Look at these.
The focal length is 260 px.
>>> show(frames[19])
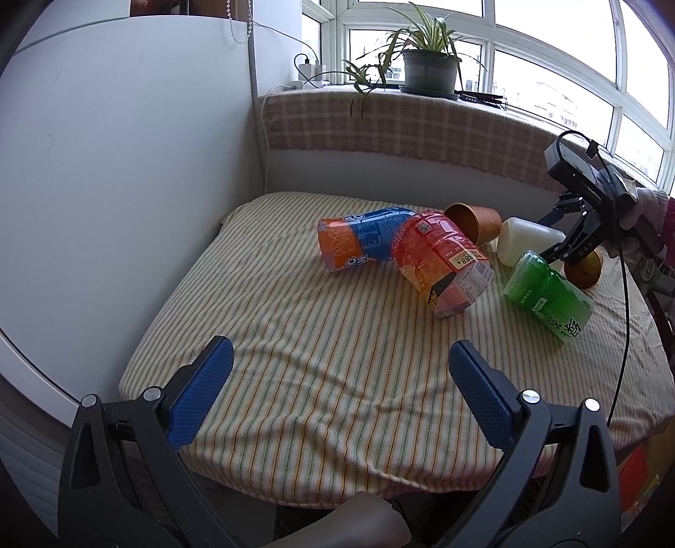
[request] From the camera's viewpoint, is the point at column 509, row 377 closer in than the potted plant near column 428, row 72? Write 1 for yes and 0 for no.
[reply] 1
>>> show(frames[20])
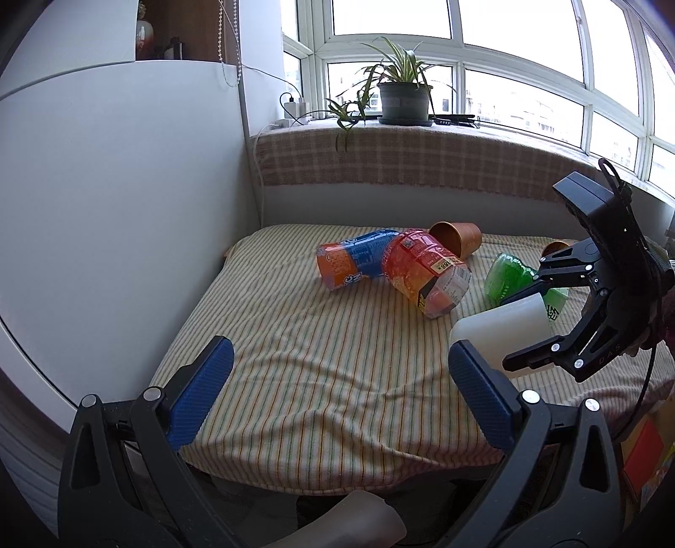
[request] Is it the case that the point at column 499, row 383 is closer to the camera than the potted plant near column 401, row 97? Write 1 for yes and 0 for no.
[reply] 1
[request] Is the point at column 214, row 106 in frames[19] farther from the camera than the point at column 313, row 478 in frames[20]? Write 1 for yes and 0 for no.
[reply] 1
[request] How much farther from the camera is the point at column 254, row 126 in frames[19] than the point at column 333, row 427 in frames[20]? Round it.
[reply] 31 cm.
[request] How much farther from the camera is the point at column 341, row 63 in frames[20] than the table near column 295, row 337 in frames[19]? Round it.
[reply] 75 cm.
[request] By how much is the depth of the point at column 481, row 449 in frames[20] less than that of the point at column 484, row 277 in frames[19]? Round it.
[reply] 7 cm.
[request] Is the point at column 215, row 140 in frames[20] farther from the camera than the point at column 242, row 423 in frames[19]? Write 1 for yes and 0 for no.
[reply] 1
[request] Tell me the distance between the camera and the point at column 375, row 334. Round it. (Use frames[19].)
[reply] Approximately 25 cm.
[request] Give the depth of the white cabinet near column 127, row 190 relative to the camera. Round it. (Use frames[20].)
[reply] Approximately 26 cm.
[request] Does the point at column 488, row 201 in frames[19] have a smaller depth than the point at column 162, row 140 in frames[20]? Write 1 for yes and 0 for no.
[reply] 0
